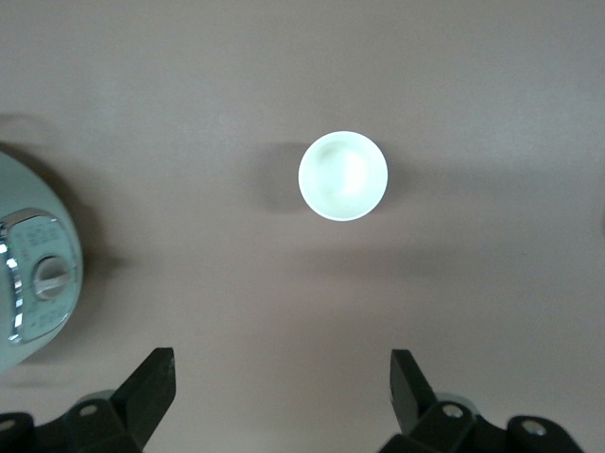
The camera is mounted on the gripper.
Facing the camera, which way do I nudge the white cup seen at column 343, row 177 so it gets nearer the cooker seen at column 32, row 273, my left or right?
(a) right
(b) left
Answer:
(a)
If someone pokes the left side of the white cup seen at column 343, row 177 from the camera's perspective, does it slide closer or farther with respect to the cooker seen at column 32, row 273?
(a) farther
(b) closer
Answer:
(a)
